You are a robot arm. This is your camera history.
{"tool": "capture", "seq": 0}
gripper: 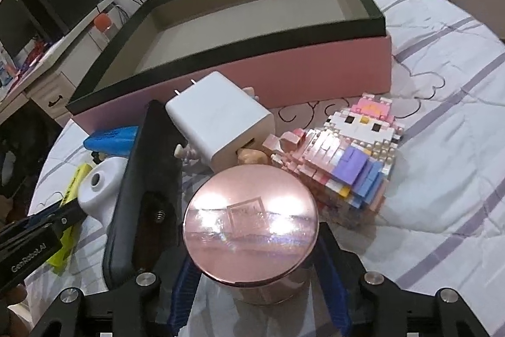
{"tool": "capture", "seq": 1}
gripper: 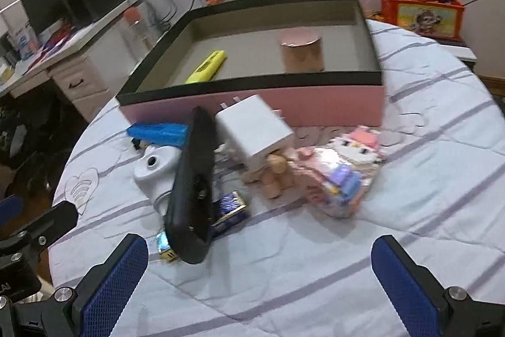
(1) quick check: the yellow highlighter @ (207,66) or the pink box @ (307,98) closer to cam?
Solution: The pink box.
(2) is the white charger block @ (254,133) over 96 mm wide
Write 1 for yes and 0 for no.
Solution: 0
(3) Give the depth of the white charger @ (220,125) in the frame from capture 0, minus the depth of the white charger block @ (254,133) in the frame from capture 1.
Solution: -61 mm.
